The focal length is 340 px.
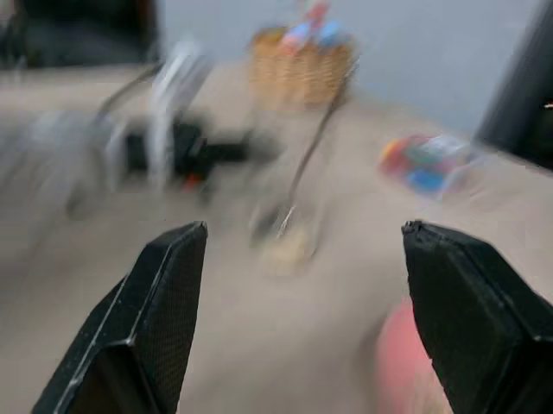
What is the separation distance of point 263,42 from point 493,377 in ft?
2.199

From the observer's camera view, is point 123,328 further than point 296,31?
No

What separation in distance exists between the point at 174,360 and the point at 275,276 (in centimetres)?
22.4

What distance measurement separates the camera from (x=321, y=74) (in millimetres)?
562

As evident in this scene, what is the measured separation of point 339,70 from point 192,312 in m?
0.567

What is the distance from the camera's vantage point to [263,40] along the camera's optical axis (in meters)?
0.642

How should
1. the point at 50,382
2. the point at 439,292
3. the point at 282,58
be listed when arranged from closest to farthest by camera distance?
the point at 50,382 < the point at 439,292 < the point at 282,58

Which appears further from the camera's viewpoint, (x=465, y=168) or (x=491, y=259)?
(x=465, y=168)

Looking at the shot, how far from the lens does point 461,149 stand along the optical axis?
42.7cm

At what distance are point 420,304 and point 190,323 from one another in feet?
0.192

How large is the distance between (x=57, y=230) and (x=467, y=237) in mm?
331

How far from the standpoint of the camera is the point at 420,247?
0.090 metres

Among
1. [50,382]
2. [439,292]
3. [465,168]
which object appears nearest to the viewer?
[50,382]

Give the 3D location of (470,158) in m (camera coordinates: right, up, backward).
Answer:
(0.249, 0.061, -0.428)

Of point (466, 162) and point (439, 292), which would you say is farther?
point (466, 162)

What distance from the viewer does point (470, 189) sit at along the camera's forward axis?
433mm

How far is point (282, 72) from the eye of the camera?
1.851ft

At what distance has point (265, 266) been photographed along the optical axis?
0.299 meters

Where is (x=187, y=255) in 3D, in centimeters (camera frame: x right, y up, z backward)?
(-2.0, -1.1, -8.0)

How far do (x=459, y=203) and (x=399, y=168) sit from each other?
8.4cm

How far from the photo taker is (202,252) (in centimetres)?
9.9

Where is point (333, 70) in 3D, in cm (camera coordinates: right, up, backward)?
(10.1, 22.6, -56.7)

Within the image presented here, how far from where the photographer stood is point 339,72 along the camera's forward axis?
0.575 meters
